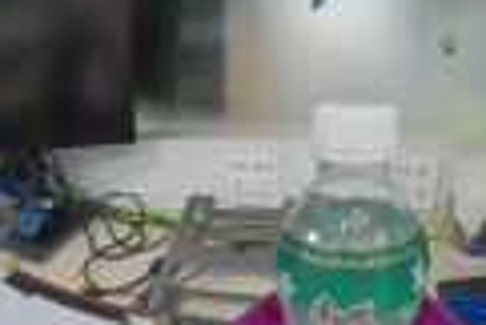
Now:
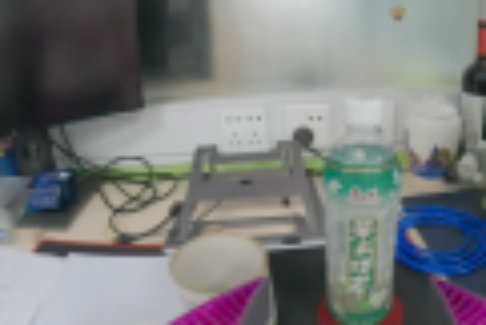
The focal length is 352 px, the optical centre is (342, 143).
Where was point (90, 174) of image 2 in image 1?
[79, 206]
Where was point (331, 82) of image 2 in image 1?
hidden
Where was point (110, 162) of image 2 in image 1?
[102, 196]
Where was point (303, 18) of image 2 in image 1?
[331, 46]
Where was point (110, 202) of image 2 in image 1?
[93, 242]
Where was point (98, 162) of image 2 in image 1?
[90, 194]
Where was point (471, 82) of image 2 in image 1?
out of view
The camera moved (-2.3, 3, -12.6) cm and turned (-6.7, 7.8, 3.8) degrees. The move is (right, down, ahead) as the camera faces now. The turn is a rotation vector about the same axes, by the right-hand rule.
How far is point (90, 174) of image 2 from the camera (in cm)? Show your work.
Same point in image 1: (79, 206)
Lens distortion: too large to triangulate
Depth by eye ≈ 54.9 cm
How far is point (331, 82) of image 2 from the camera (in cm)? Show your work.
Same point in image 1: hidden, so can't triangulate
Depth by eye ≈ 64.4 cm
